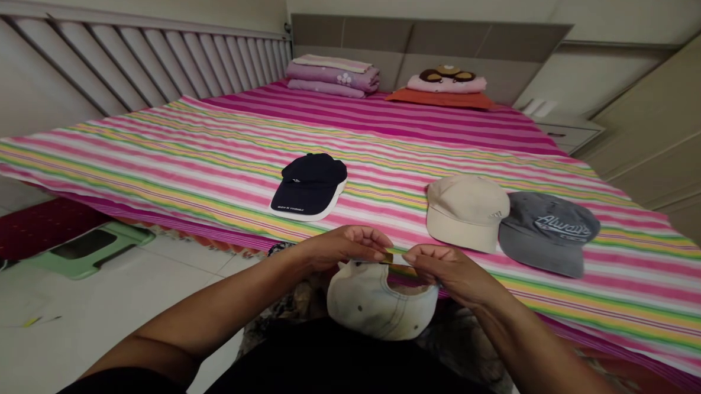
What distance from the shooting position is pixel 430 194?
0.52 meters

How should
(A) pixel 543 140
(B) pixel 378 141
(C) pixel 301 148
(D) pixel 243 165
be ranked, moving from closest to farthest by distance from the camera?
(D) pixel 243 165, (C) pixel 301 148, (B) pixel 378 141, (A) pixel 543 140

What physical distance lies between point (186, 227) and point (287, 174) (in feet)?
1.67

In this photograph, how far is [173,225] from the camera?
25.15 inches

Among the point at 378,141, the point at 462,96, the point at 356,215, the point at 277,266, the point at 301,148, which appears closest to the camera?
the point at 277,266

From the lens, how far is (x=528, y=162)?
2.511 feet

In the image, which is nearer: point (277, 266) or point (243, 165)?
point (277, 266)

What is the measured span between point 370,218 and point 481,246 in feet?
0.82

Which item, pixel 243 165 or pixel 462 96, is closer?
pixel 243 165

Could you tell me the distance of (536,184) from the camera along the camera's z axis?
64.7 centimetres

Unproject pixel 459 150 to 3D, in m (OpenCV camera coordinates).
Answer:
(0.449, -0.253, 0.804)

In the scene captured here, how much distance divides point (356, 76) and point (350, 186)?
1364 mm

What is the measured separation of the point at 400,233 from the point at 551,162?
2.675 feet

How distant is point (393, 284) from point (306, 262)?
0.908ft

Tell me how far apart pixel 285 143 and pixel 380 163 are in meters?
0.40

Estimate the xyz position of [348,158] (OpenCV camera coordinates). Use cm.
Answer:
(-0.8, -17.9, 66.6)

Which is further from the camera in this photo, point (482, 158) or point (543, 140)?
point (543, 140)

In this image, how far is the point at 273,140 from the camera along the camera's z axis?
748 millimetres

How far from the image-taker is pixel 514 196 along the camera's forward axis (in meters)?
0.49

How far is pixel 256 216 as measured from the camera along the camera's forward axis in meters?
0.45

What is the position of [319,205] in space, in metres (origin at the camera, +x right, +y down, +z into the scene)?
(-0.077, 0.026, 0.450)

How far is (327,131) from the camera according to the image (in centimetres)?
87.6

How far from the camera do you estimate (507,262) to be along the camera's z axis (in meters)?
0.41
